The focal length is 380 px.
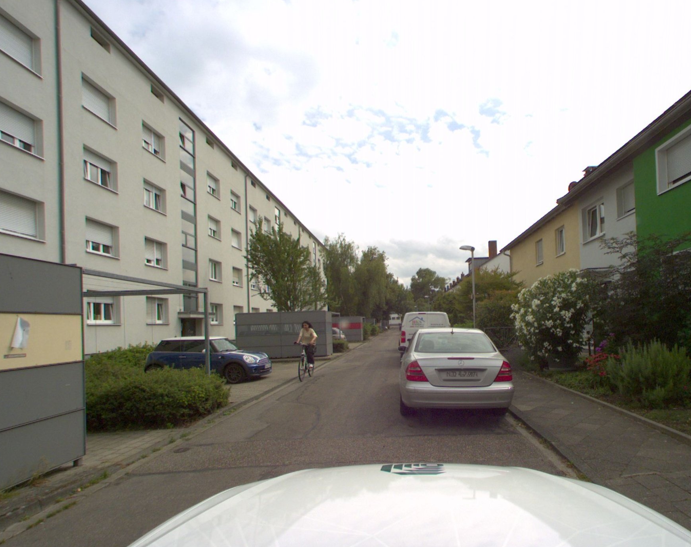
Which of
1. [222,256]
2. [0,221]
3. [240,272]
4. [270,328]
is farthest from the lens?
[240,272]

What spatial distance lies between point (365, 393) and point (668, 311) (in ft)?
20.5

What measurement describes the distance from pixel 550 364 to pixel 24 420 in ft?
31.2

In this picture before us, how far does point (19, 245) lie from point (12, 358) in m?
12.4

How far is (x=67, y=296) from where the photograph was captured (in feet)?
16.1

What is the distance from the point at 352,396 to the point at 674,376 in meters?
5.80

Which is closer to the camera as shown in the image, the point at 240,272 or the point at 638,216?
the point at 638,216

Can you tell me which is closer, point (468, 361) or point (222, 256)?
point (468, 361)

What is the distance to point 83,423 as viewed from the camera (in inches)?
194

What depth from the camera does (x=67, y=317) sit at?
4870 mm

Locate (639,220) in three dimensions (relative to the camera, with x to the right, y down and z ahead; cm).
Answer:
(790, -145, 936)

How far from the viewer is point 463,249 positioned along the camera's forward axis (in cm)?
1548

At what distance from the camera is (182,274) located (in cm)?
2328

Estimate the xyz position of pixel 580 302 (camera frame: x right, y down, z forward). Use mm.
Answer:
(5421, 618, 8021)

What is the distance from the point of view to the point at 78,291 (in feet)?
16.5

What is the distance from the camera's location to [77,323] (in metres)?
4.98

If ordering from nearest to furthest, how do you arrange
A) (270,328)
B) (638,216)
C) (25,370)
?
1. (25,370)
2. (638,216)
3. (270,328)

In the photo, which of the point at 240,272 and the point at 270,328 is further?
the point at 240,272

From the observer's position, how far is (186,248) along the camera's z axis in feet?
78.4

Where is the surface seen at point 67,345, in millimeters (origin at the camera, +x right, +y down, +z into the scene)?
(-3054, 835, 4826)

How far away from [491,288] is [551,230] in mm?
3760

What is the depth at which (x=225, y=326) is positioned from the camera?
90.7ft

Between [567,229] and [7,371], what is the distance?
54.7ft
